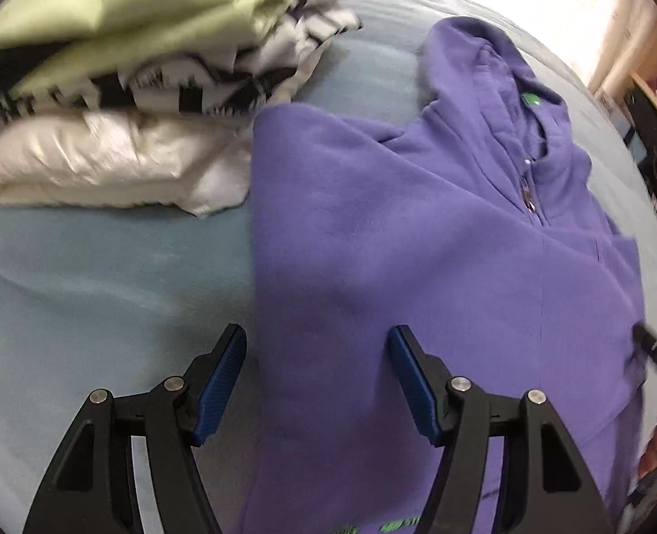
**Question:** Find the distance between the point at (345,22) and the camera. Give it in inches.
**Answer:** 6.5 inches

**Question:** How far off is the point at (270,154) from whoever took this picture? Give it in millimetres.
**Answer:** 141 millimetres

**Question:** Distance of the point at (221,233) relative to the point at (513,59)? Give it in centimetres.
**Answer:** 44.5 centimetres

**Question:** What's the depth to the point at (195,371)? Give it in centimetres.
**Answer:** 8.1 centimetres

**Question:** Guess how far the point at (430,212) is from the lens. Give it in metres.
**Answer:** 0.144 metres

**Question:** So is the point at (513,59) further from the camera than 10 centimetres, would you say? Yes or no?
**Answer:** yes

